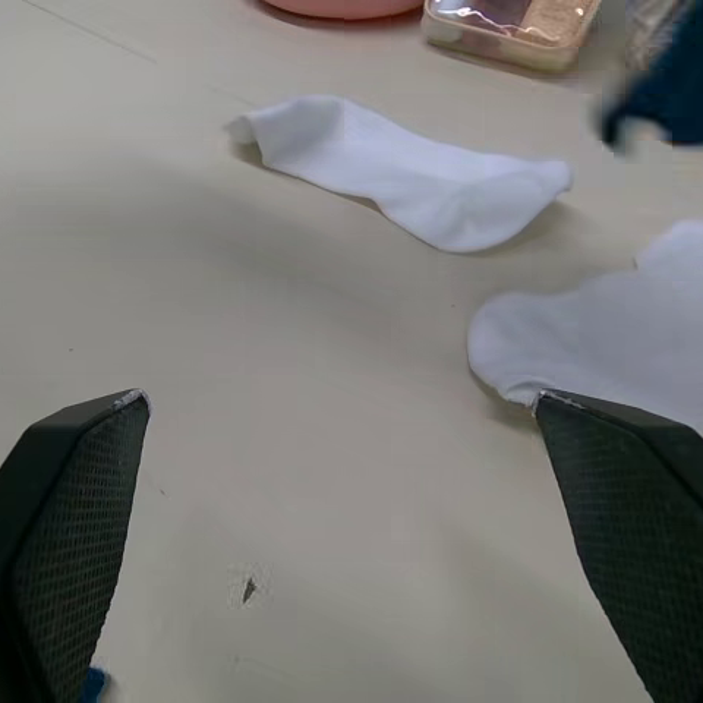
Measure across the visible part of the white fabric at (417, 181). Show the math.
Real size: about 17.5 cm
Endpoints: (229, 127), (534, 215)
Apparent size = sqrt((534 - 229)^2 + (215 - 127)^2) = 317 px
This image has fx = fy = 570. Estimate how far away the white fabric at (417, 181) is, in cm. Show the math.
Depth = focal length * real size / apparent size = 570 * 17.5 / 317 = 31.5 cm
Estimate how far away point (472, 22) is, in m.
0.413
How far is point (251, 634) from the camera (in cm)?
15.8
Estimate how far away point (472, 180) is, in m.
0.309
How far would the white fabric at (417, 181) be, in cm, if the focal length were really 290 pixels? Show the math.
Depth = focal length * real size / apparent size = 290 * 17.5 / 317 = 16.0 cm
